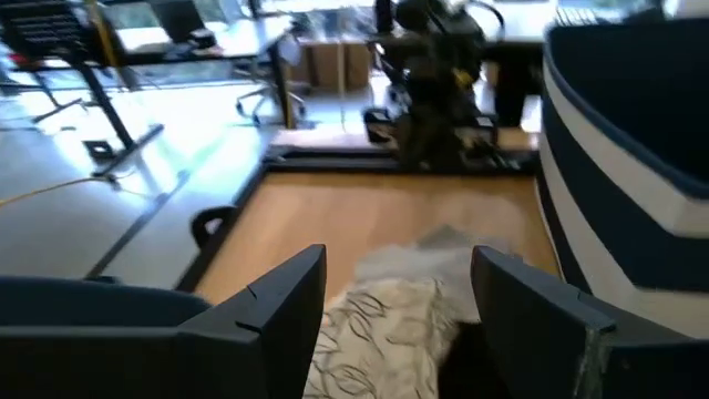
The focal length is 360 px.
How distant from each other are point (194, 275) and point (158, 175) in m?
2.642

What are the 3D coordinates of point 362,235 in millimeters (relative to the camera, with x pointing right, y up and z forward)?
(8, -53, 580)

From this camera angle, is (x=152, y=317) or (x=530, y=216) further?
(x=530, y=216)

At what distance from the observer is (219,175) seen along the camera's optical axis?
8.963 feet

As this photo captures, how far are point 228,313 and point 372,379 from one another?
0.333 metres

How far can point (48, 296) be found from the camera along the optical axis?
0.202 metres

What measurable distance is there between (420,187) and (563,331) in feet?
1.976

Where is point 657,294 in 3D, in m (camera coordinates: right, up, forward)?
(0.240, -0.073, 0.283)

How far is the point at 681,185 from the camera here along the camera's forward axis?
225 mm

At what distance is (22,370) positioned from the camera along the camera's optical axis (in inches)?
1.41

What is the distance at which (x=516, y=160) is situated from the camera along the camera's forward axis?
0.666m

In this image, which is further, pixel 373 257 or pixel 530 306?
pixel 373 257

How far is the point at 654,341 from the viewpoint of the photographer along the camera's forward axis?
0.177 feet

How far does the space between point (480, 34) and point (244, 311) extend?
1.581ft

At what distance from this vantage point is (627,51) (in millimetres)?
480

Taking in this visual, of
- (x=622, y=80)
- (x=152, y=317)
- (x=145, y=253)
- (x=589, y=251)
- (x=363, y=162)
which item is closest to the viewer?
(x=152, y=317)

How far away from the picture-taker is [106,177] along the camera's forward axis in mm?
2852

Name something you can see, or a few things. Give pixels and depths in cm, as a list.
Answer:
- white black-patterned garment [377, 333]: 37.4 cm
